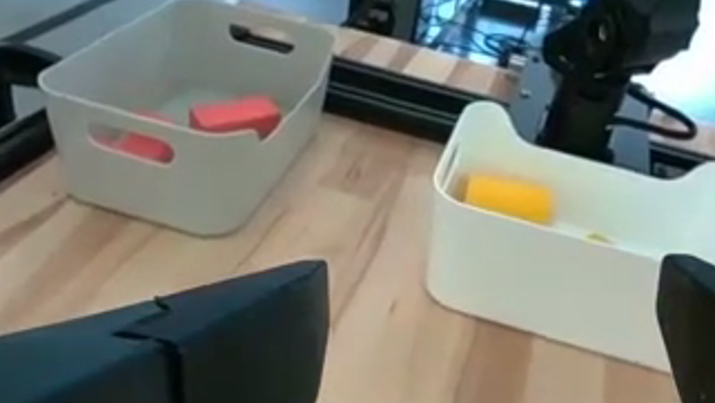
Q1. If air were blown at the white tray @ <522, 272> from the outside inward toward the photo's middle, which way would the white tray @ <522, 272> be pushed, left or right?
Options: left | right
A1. left

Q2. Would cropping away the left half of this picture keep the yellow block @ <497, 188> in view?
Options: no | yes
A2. yes

